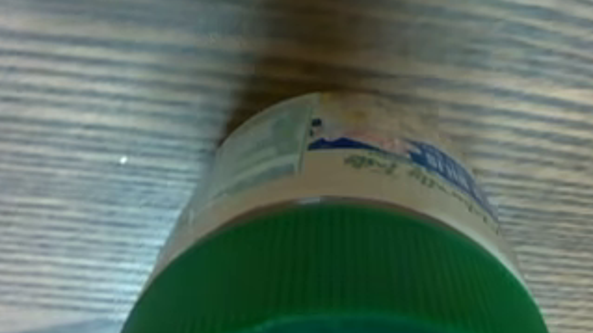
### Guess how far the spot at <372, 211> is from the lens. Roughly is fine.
Roughly 8 centimeters

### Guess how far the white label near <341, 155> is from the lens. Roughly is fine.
Roughly 9 centimeters

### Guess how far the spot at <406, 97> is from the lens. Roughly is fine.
Roughly 14 centimeters

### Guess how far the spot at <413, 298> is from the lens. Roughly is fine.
Roughly 6 centimeters

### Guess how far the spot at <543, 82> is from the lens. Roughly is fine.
Roughly 13 centimeters

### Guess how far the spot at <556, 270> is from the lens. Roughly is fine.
Roughly 15 centimeters

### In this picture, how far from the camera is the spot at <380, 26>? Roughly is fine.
Roughly 13 centimeters

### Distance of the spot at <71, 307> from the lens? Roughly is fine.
Roughly 17 centimeters

